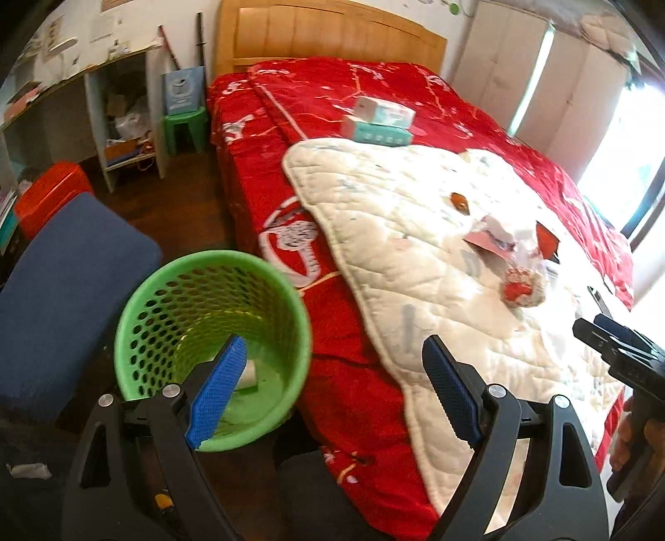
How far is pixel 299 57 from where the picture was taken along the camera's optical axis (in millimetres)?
1195

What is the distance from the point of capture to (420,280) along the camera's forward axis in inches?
10.40

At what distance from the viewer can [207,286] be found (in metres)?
0.375

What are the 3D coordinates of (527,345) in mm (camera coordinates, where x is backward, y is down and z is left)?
(-225, 88, -222)

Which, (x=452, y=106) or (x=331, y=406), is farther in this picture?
(x=452, y=106)

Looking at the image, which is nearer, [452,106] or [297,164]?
[297,164]

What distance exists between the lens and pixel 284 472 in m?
0.224

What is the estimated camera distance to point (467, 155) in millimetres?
625

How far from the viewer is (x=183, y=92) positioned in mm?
1019

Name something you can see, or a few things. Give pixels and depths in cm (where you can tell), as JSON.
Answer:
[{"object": "pink paper", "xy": [488, 246], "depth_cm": 30.6}, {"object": "white quilt", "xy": [395, 249], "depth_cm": 28.7}, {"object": "orange-red packet", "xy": [546, 241], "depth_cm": 30.1}, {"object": "red bedspread", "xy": [344, 374], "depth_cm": 26.4}, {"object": "white paper cup", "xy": [249, 374]}, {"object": "red-and-white crumpled wrapper", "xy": [519, 287], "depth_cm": 24.3}]

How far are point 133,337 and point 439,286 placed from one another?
0.402 metres

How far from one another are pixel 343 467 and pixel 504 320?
23.9cm

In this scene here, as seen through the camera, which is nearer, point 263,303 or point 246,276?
point 246,276

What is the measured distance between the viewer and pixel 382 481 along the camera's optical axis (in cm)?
17.9

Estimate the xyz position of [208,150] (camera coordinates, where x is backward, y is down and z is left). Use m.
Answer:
(-1.369, -0.760, 0.808)

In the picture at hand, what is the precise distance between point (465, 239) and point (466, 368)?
0.283m

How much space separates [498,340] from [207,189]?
1.304m

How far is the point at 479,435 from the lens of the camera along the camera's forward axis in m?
0.054
